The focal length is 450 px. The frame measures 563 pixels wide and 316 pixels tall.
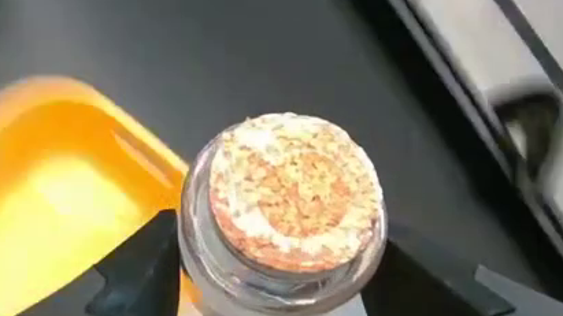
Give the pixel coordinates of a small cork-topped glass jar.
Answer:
(286, 233)

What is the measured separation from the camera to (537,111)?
1.045ft

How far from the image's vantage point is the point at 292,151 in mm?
83

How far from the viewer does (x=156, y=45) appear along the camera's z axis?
0.251 m

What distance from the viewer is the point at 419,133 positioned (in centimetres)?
30.4

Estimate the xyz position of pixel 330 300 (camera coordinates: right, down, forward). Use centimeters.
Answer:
(0.9, 2.5, 8.1)

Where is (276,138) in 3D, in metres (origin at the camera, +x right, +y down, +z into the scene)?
(-0.001, -0.004, 0.083)

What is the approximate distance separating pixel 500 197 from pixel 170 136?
0.221 meters

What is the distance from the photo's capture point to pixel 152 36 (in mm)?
252

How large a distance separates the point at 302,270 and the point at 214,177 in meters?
0.022

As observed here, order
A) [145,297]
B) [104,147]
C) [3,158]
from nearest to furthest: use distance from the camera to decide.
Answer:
1. [145,297]
2. [3,158]
3. [104,147]

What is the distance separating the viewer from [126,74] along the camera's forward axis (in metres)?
0.242

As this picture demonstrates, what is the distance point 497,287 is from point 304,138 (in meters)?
0.039

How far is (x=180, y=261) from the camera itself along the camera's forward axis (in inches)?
3.42

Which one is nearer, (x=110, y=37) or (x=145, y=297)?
(x=145, y=297)

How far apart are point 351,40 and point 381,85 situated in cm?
3.6

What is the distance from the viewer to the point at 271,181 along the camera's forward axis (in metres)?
0.079

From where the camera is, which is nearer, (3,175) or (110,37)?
(3,175)

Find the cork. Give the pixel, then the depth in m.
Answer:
(296, 193), 0.079 m
